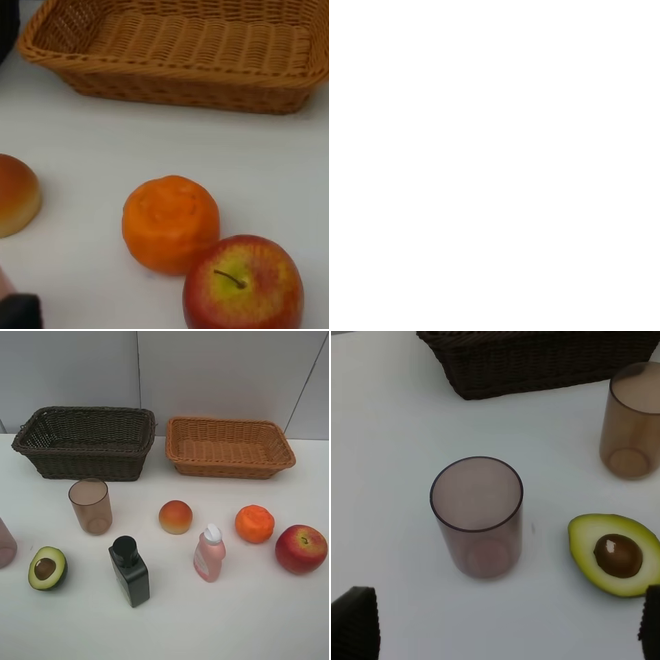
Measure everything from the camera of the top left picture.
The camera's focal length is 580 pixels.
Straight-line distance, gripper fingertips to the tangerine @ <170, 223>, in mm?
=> 286 mm
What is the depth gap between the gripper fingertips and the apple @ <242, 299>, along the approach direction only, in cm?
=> 19.0 cm
